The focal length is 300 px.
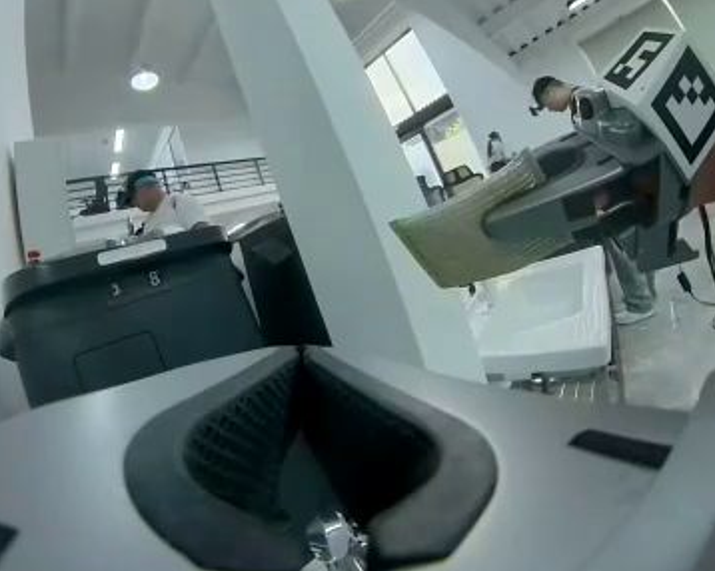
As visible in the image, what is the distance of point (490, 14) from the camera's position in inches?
103.89

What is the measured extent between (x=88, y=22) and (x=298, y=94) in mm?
3439

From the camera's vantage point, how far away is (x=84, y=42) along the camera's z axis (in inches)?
66.53

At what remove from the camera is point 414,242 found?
240 mm

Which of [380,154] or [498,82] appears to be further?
[498,82]

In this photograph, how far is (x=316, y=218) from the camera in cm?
65.0

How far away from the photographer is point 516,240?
0.207 meters

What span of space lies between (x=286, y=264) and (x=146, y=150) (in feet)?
15.198

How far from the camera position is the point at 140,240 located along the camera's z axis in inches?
19.13

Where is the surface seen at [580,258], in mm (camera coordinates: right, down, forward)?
(857, -59, 1081)

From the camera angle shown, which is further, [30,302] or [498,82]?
[498,82]

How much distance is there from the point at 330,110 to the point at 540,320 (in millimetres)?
772

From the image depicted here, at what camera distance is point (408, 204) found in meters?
0.649

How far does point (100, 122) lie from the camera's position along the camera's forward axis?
2844 mm

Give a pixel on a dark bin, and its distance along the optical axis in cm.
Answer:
[130,314], 50.7 cm

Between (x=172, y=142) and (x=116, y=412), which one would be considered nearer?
(x=116, y=412)

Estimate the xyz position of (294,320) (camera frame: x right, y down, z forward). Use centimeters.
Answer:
(-21.7, 12.7, 107.0)

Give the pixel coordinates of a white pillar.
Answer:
(302,134)

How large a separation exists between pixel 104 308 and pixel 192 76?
14.510 ft
